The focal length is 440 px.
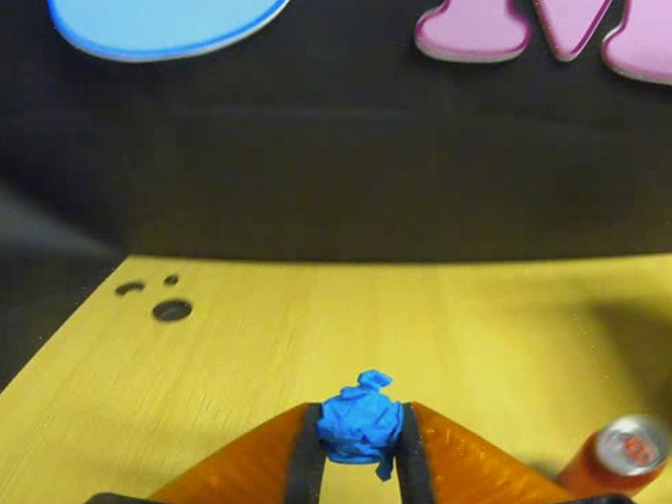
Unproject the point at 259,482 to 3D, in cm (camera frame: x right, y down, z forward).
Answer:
(-1.9, 6.4, 9.1)

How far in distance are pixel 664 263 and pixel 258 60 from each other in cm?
65.1

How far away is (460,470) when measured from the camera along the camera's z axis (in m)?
0.094

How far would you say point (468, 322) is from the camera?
1.550 ft

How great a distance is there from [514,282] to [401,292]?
5.99 inches

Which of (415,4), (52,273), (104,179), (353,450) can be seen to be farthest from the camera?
(52,273)

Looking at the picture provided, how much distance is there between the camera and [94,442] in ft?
1.026

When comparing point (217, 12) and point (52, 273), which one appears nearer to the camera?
point (217, 12)

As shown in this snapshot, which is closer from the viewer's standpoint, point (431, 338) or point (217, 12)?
point (217, 12)

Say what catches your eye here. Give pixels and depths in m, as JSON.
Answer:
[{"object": "can", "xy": [618, 455], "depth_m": 0.187}]

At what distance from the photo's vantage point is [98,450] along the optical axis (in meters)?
0.304

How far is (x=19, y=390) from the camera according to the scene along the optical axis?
35.6 centimetres

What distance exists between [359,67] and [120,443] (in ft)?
1.527

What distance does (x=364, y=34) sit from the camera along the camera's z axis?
1.251 feet

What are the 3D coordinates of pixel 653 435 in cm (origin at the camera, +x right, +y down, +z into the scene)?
(18.6, 13.2, 18.8)

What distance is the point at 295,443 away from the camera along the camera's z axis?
11.4 cm

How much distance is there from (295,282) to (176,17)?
391mm

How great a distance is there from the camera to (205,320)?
49.0cm
